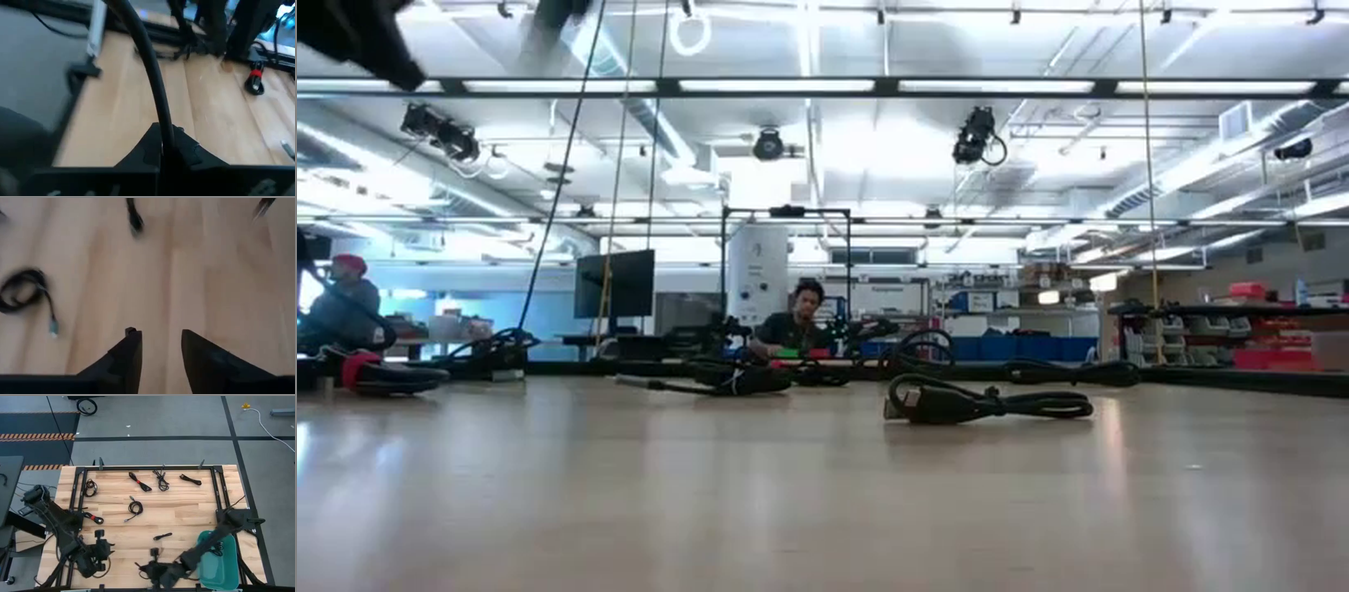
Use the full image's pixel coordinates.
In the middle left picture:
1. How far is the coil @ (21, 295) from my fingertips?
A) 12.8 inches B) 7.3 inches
A
